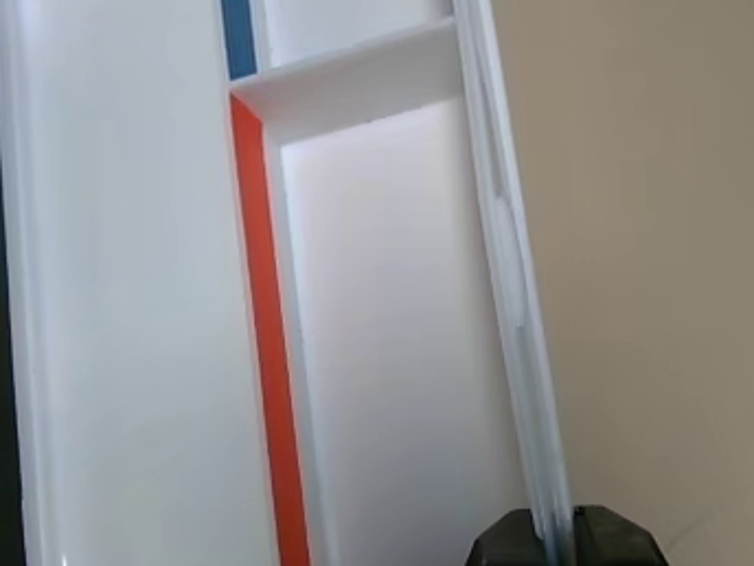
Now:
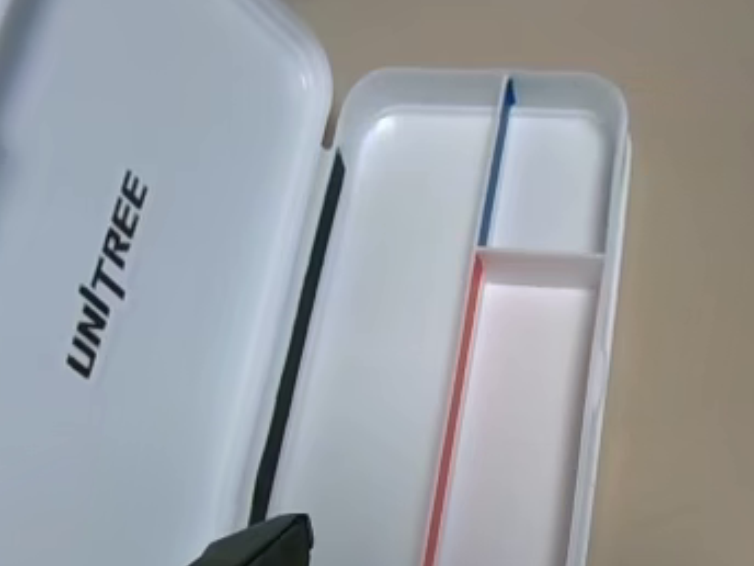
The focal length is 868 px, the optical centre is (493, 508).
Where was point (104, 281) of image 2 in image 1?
out of view
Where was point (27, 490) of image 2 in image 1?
out of view
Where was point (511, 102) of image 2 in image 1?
out of view
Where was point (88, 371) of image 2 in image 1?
out of view
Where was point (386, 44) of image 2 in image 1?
out of view
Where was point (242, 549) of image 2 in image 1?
on the gripper
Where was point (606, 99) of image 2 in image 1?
out of view
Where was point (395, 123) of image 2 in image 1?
out of view
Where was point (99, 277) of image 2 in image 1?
out of view
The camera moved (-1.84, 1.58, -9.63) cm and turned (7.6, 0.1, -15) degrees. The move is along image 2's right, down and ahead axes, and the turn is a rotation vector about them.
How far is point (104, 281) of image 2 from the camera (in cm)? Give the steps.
In image 1: out of view, so can't triangulate
Depth by eye ≈ 19.4 cm
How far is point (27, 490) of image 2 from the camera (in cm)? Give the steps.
In image 1: out of view, so can't triangulate
Depth by eye ≈ 17.7 cm
